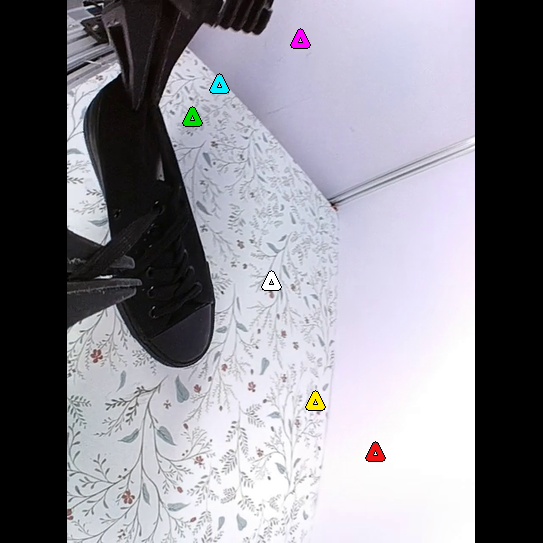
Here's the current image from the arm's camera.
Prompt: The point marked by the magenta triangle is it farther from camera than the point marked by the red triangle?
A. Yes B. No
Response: A

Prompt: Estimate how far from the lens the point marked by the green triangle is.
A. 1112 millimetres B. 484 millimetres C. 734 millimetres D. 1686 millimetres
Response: B

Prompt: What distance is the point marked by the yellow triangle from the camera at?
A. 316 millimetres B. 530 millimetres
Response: B

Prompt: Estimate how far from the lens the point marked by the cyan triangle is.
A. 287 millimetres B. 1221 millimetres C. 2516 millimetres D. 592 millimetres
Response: D

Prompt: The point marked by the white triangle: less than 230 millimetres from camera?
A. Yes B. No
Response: B

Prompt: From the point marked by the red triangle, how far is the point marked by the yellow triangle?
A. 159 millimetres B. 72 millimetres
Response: A

